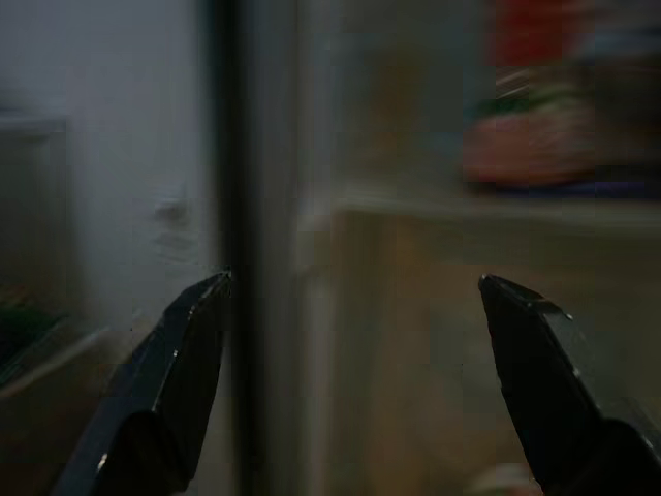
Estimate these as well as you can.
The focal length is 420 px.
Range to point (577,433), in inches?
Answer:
2.7 in
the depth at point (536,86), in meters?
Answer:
0.163 m
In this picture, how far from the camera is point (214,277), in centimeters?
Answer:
10.1 cm
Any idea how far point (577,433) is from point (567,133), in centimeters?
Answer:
13.4 cm
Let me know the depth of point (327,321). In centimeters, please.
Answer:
26.5 cm
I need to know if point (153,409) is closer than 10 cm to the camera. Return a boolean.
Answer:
True
